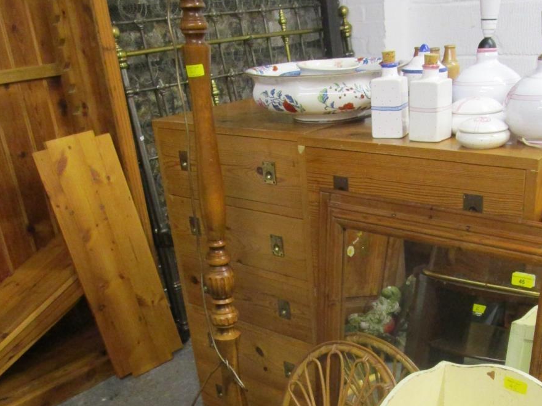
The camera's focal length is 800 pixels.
Operator: Estimate the distance that separates the mirror glass located at [440, 300] and the wooden floor lamp located at [211, 211]. In metres, please. Format: JSON
Robot: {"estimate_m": 0.55}
Operator: How far is the mirror glass from me, looking through this camera in metres? Format: JSON
Robot: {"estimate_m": 1.78}
Operator: What's farther from the viewpoint: the pine plank located at [109, 250] or the wooden floor lamp located at [211, 211]? Format: JSON
Robot: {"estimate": "pine plank"}
